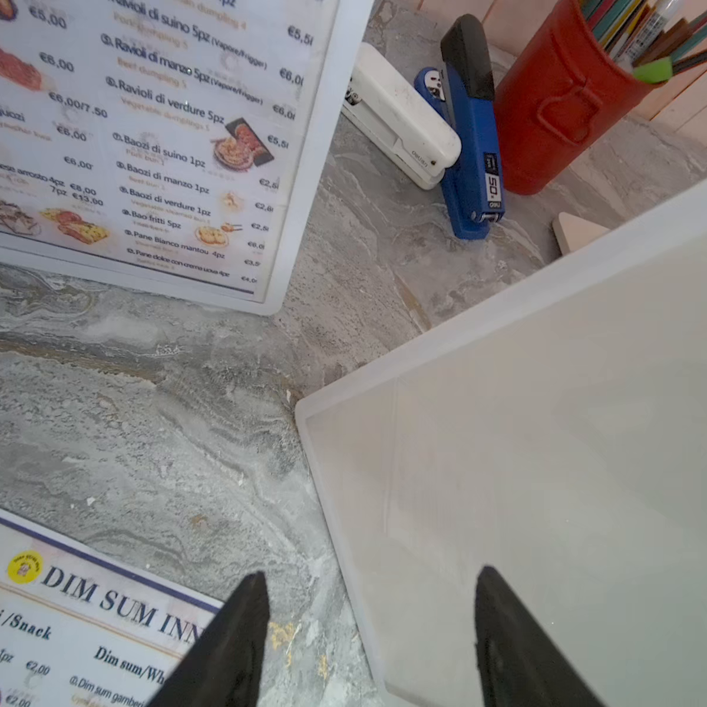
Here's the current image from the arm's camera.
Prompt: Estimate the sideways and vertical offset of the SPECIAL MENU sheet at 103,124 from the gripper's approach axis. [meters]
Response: Left 0.102 m and up 0.096 m.

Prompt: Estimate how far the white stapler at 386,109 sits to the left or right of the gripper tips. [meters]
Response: Right 0.012 m.

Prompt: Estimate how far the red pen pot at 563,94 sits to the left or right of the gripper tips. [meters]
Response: Right 0.136 m.

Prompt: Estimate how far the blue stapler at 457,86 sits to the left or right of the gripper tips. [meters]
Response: Right 0.067 m.

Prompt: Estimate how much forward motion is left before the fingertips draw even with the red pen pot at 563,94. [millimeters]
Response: 265 mm.

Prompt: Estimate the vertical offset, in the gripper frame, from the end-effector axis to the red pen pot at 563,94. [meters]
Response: Up 0.119 m.

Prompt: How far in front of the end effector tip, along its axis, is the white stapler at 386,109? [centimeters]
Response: 27.1 cm.

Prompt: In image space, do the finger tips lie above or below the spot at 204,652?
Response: Above.

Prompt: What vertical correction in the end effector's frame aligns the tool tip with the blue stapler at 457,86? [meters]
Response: Up 0.127 m.

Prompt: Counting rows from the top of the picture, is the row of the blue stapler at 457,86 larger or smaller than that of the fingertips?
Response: Smaller.

